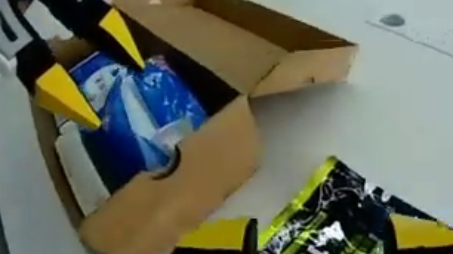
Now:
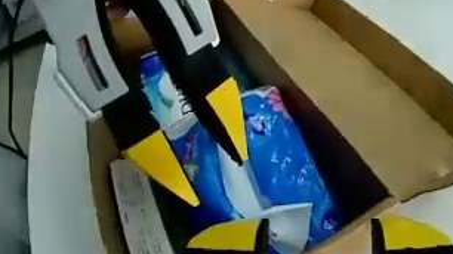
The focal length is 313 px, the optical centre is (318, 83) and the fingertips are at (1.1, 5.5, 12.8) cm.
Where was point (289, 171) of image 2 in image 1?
[177, 108]
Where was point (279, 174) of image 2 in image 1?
[171, 112]
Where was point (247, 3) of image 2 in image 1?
[138, 7]
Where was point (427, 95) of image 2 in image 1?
[288, 38]
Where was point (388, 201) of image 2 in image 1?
[239, 98]
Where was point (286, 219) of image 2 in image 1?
[174, 132]
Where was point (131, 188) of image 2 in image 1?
[71, 153]
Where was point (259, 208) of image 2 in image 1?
[155, 131]
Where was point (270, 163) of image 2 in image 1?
[163, 105]
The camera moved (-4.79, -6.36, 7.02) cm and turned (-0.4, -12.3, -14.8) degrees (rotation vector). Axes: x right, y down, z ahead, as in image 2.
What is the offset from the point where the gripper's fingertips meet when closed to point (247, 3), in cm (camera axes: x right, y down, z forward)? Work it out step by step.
Same point in image 1: (138, 7)
Lens distortion: too large to triangulate
Depth by eye ≈ 33.5 cm
Right of the camera ≈ -7.9 cm
Down from the camera ≈ -8.9 cm
Offset = (right, down, depth) - fingertips = (-7.9, -8.9, 33.5) - (1.1, 5.5, 12.8) = (-9.0, -14.4, 20.7) cm
If I closed now, would that point be between the fingertips? no
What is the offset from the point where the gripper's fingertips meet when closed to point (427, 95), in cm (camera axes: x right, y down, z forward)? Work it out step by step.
Same point in image 1: (288, 38)
Lens distortion: too large to triangulate
Depth by eye ≈ 30.7 cm
Right of the camera ≈ 11.1 cm
Down from the camera ≈ 1.2 cm
Offset = (right, down, depth) - fingertips = (11.1, 1.2, 30.7) - (1.1, 5.5, 12.8) = (10.0, -4.3, 17.9) cm
If I closed now, would that point be between the fingertips? no
